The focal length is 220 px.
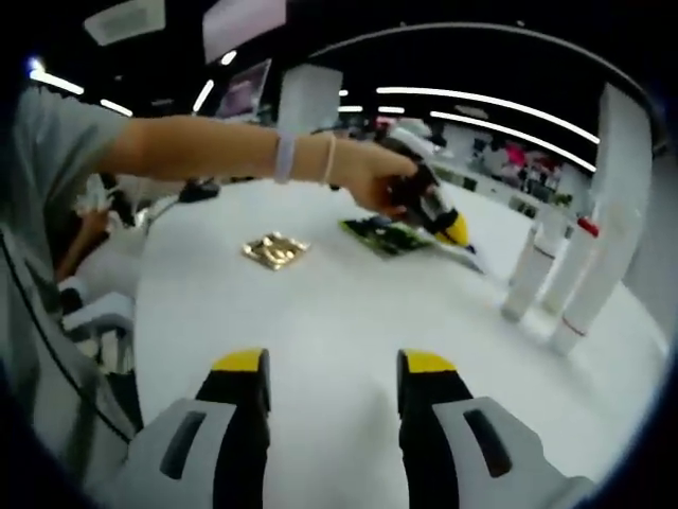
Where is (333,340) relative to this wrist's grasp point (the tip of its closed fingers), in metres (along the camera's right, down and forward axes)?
(-0.014, 0.007, 0.027)

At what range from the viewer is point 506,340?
168 millimetres

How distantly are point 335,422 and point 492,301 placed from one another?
9.07 inches

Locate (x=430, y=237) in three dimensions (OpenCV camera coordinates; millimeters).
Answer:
(154, -30, 344)

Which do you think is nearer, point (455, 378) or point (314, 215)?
point (455, 378)

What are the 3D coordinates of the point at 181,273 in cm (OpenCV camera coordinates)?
(-16.0, 1.8, 19.2)

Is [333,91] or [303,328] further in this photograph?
[333,91]

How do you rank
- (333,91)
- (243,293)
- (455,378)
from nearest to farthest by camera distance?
1. (455,378)
2. (243,293)
3. (333,91)

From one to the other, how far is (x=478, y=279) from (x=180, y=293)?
0.348 m

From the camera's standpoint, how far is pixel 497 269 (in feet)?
0.946

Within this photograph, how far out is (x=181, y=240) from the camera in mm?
252

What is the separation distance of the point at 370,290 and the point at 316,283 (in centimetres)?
5.3

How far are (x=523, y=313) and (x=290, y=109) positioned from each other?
4564 mm

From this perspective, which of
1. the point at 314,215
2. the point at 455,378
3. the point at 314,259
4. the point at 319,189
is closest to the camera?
the point at 455,378

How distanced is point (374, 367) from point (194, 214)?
36.9 centimetres

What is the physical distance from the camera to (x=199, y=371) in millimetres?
108

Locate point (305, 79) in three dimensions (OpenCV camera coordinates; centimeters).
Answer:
(-58.5, -333.8, 324.7)

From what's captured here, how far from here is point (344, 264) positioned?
255 millimetres

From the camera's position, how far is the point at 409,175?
252 mm

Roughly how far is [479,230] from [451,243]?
22.1cm

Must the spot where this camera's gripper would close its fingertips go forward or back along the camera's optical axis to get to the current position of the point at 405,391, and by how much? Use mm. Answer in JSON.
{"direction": "back", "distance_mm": 52}

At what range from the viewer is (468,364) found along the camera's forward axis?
0.140 meters

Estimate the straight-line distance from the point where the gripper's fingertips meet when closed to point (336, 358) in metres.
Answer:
0.023

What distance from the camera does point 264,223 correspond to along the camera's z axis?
0.331 metres

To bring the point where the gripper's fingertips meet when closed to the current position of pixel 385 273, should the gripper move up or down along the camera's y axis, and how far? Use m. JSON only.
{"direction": "up", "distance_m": 0.036}

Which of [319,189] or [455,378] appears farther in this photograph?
[319,189]

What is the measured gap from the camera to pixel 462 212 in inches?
20.97
